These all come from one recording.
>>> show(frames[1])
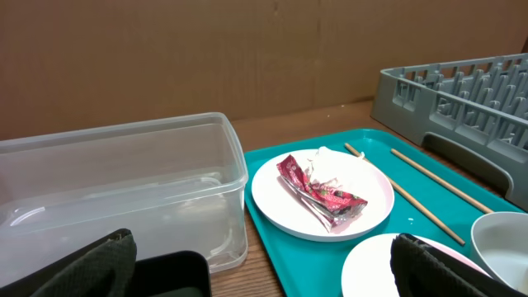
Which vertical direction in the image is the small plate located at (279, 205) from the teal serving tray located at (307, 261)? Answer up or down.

up

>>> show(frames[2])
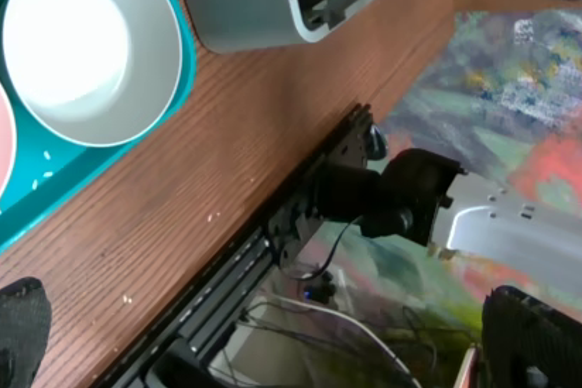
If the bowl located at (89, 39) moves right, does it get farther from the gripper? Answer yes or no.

no

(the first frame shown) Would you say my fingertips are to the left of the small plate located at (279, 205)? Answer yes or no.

yes

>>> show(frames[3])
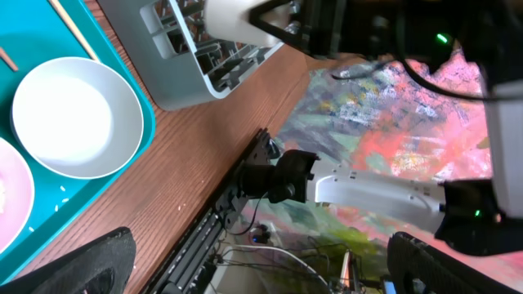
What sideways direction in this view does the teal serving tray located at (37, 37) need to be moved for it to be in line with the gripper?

right

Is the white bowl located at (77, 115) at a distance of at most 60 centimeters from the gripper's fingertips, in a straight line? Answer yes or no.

yes

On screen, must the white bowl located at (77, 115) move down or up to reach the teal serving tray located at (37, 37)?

up

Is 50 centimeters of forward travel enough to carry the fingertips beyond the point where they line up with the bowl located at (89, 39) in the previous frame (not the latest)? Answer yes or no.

yes

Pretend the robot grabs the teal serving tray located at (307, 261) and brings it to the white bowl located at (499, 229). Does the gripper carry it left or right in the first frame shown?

right

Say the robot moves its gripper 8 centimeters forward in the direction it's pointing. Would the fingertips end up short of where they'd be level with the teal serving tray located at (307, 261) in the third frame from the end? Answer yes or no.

yes

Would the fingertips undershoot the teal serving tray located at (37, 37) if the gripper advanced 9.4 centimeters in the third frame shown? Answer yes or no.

yes

